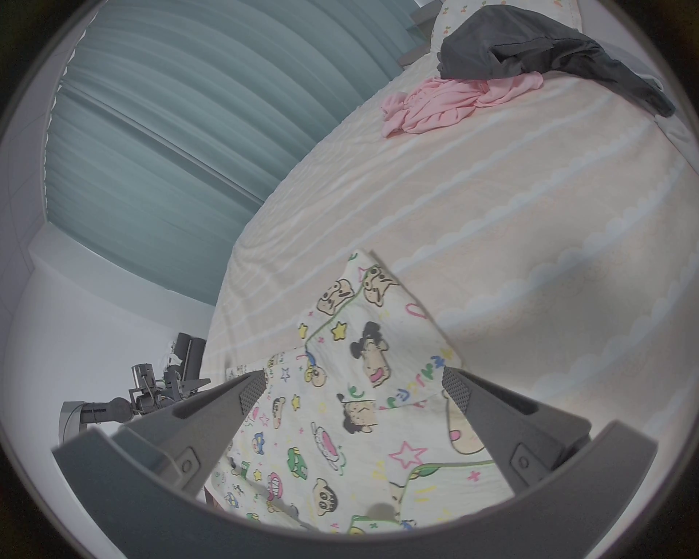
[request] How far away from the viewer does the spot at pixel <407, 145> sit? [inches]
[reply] Approximately 12 inches.
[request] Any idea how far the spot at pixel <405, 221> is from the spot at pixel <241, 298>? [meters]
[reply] About 0.57 meters.
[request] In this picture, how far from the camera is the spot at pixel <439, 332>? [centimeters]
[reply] Approximately 15 centimeters.
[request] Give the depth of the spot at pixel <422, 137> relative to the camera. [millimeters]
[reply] Approximately 275 millimeters.
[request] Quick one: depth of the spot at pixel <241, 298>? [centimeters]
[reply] Approximately 58 centimeters.
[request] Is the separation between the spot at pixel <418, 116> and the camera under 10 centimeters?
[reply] no
